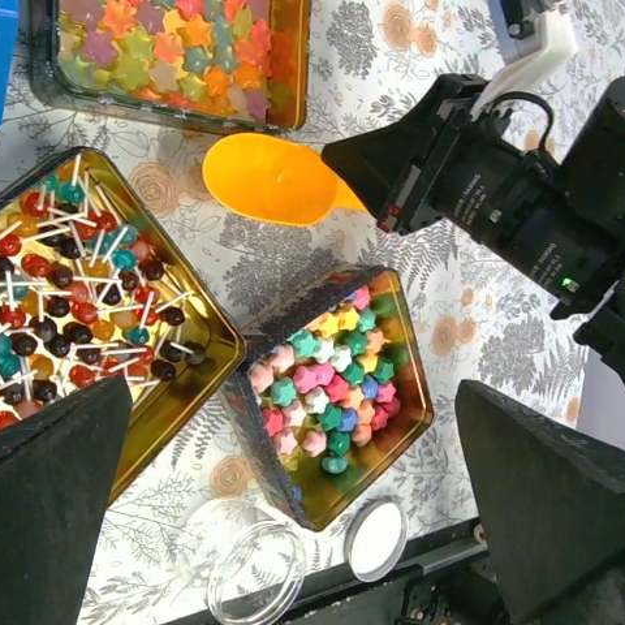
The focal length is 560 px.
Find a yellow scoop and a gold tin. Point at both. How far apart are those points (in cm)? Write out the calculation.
Yellow scoop: pixel (268, 179), depth ≈ 41.8 cm
Gold tin: pixel (166, 404), depth ≈ 38.2 cm
Difference in the image plane ≈ 17.6 cm
Depth difference = 41.8 - 38.2 = 3.6 cm
Distance = sqrt(difference in the image plane^2 + depth difference^2) = sqrt(17.6^2 + 3.6^2) = 18.0 cm
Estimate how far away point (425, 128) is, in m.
0.337
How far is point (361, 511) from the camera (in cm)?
57.3
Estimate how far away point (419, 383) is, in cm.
53.0
